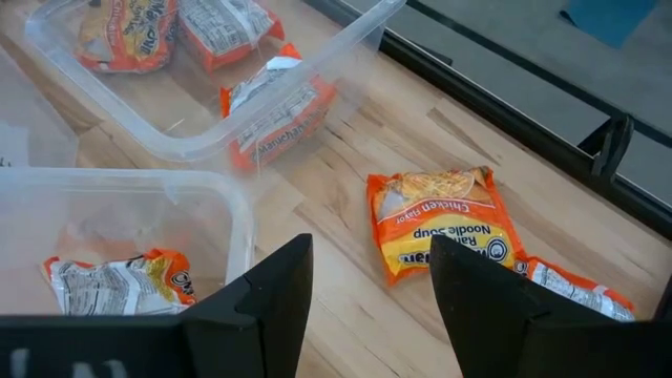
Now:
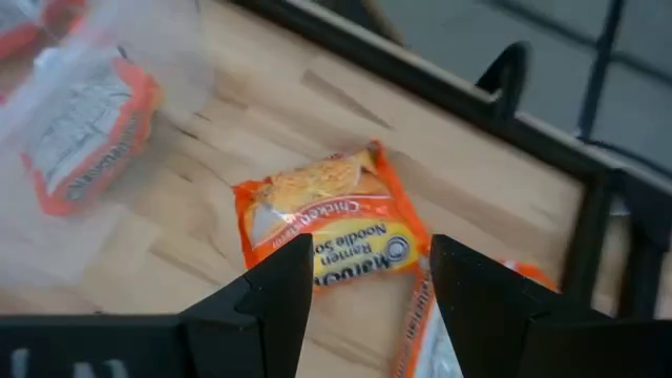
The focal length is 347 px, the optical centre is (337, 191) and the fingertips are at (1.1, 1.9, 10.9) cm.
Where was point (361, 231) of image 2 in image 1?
[470, 227]
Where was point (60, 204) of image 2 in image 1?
[245, 161]
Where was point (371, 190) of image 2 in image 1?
[480, 199]
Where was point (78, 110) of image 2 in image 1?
[283, 96]
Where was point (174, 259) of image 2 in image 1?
[310, 221]
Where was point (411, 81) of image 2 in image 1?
[519, 129]
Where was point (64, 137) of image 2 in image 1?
[266, 113]
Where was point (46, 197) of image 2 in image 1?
[237, 154]
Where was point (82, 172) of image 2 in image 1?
[269, 140]
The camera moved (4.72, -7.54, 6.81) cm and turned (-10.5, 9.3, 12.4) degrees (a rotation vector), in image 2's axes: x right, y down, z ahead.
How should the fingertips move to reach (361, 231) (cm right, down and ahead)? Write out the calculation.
Match in image 1: (470, 227)
Lens distortion: small
Without the rotation = (470, 227) rotated by (10.5, -9.3, -12.4) degrees = (407, 141)
Shift in y = 141 − 231 = -90 px
Pixels from centre = 141 − 191 = -50 px
Depth = (focal length × move down − pixels from centre × move ahead) / shift = (347 × (-7.54) − (-50) × 6.81) / (-90) = (-2616.38 − (-340.5)) / (-90) = -2275.88 / (-90) = 25.3 cm
Right of the camera = (x − centre x) × depth / focal length = (361 − 337) × 25.3 / 347 = 1.7 cm
Down from the camera = (y − centre y) × depth / focal length = (231 − 191) × 25.3 / 347 = 2.9 cm
From the fingertips = (right, down, depth) − fingertips = (1.7, 2.9, 25.3) − (1.1, 1.9, 10.9) = (0.6, 1.0, 14.4) cm
Between the fingers? no
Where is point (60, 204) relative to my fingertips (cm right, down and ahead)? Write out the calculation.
Match in image 1: (245, 161)
Lens distortion: small
Without the rotation = (245, 161) rotated by (10.5, -9.3, -12.4) degrees = (166, 121)
Shift in x = 166 − 60 = 106 px
Pixels from centre = 166 − 337 = -171 px
Depth = (focal length × move right − pixels from centre × move ahead) / shift = (347 × 4.72 − (-171) × 6.81) / 106 = (1637.84 − (-1164.51)) / 106 = 2802.35 / 106 = 26.4 cm
Right of the camera ≈ -21.4 cm
Down from the camera ≈ 1.0 cm
From the fingertips = (right, down, depth) − fingertips = (-21.4, 1.0, 26.4) − (1.1, 1.9, 10.9) = (-22.5, -0.9, 15.5) cm
Between the fingers? no
